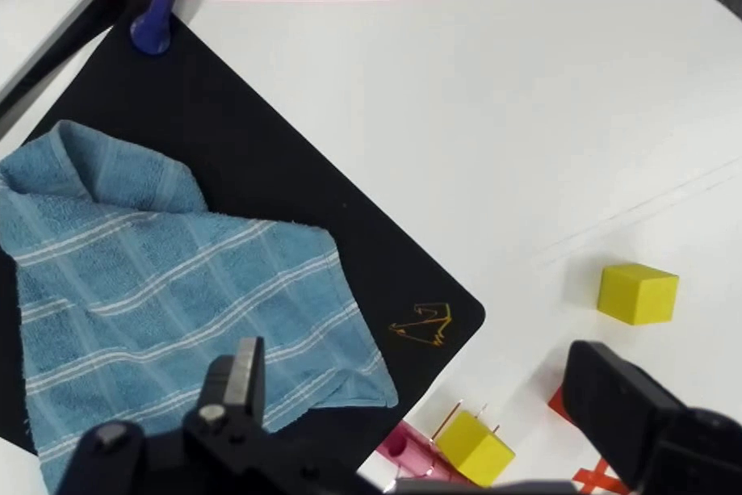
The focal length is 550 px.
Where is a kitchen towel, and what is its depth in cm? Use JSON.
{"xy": [156, 277], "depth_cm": 46.7}
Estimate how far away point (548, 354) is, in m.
0.605
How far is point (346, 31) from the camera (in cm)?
45.7
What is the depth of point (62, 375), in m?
0.467
